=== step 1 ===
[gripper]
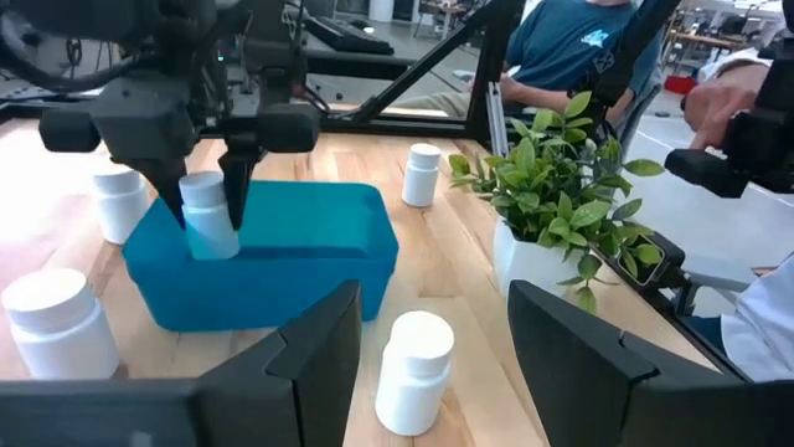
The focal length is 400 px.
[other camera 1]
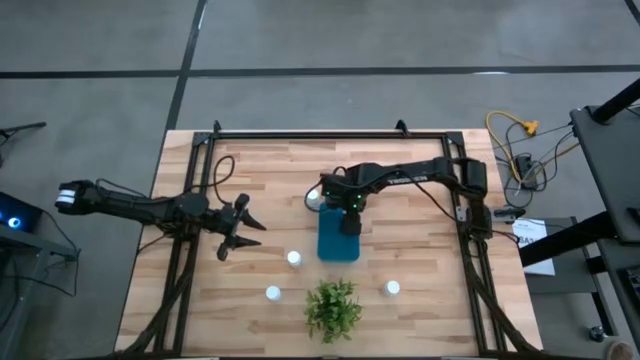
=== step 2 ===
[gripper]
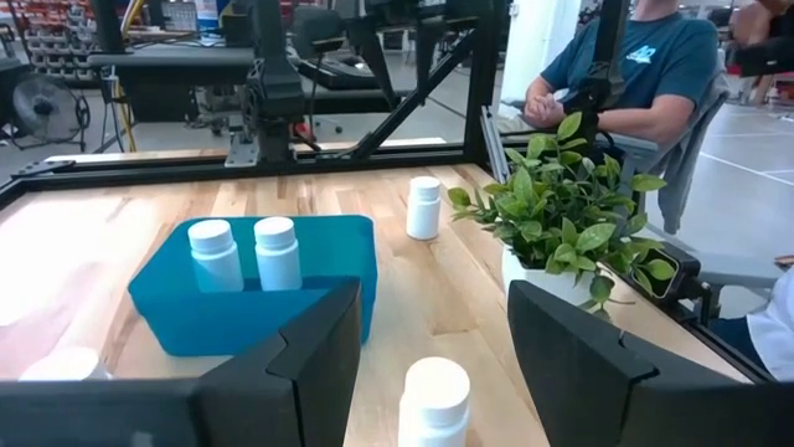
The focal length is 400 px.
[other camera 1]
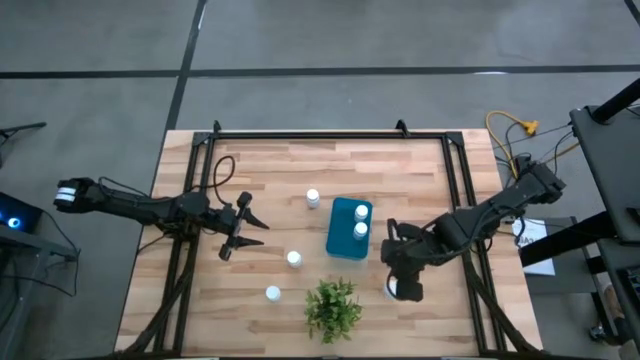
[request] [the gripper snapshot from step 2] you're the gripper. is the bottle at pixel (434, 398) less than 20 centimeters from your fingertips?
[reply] yes
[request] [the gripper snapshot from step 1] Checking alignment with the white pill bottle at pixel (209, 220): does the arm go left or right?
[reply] left
